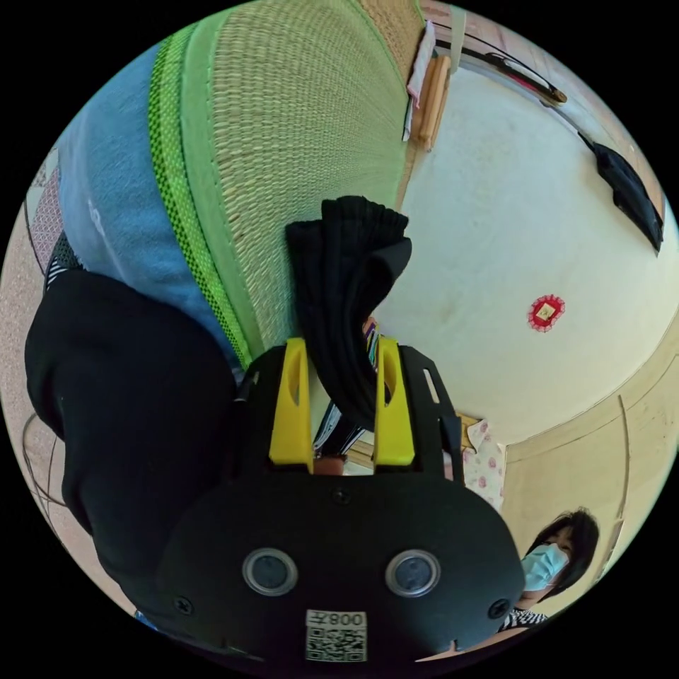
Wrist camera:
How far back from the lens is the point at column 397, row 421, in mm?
74 millimetres.
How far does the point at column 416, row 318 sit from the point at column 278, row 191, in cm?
143 centimetres.
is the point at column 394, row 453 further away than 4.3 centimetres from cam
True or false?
True.
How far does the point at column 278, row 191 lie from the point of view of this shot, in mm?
90 millimetres.
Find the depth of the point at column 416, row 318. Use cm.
139 centimetres.
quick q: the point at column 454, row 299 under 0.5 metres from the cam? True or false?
False.
